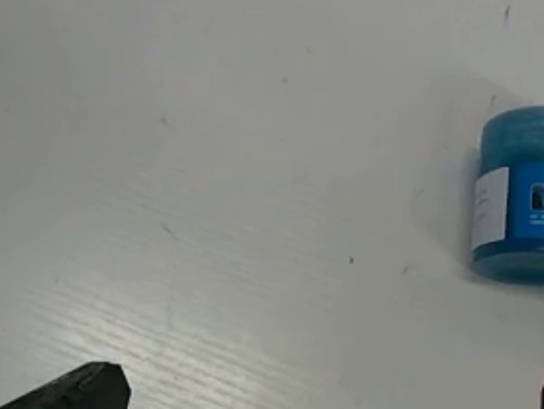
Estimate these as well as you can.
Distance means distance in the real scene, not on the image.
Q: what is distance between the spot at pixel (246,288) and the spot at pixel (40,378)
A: Around 4.0 inches
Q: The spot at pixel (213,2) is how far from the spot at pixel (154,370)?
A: Around 7.5 inches
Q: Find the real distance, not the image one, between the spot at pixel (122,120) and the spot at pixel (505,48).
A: Around 8.2 inches
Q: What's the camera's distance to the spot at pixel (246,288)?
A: Around 14.7 inches
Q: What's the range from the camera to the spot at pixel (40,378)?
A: Around 13.9 inches
